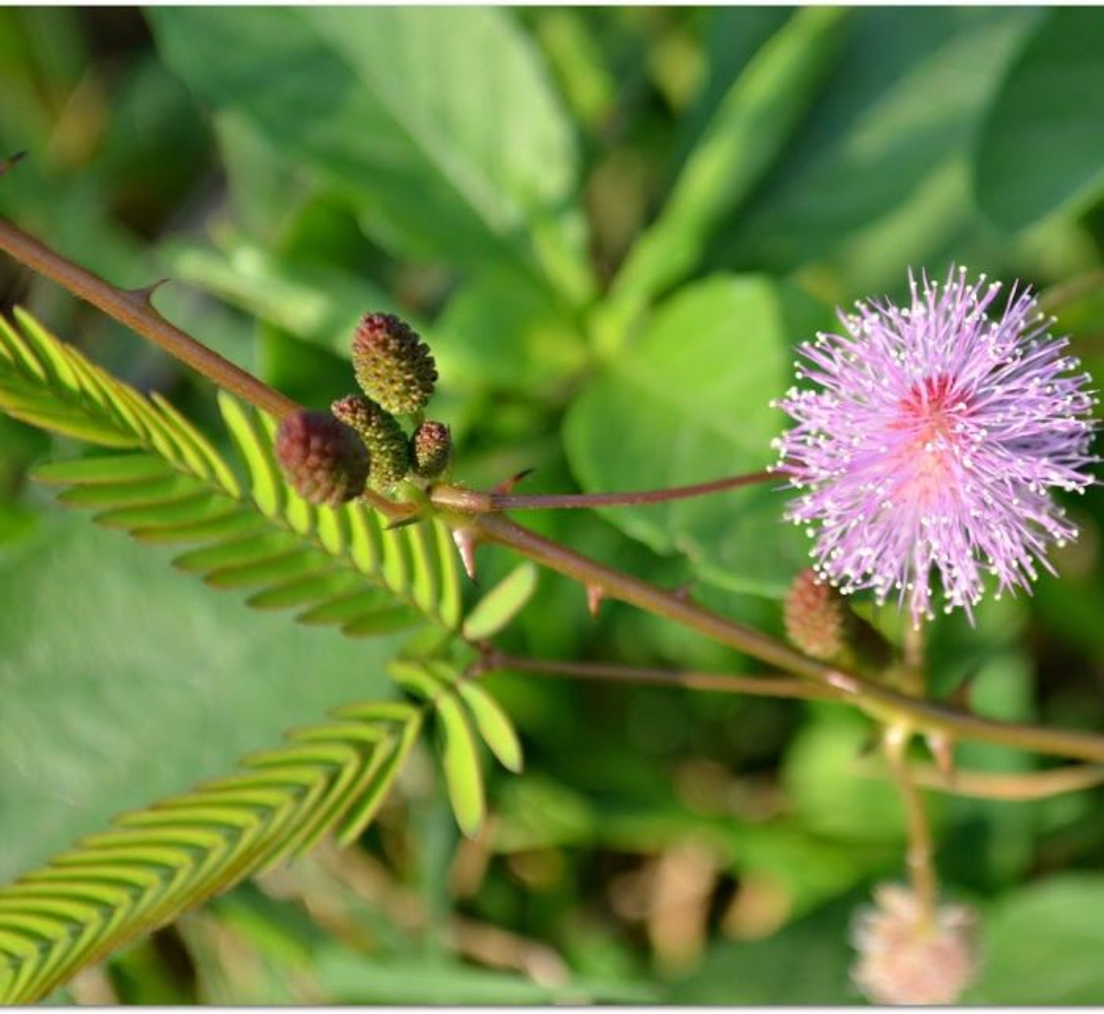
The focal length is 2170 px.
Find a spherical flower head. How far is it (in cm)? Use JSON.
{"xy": [936, 445], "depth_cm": 12.0}
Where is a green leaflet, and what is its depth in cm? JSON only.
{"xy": [462, 732], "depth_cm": 12.1}
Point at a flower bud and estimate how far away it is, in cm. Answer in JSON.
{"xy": [393, 363], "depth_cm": 10.9}
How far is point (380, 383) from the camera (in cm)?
10.9
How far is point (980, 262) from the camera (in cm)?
17.3
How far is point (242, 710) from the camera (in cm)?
15.3
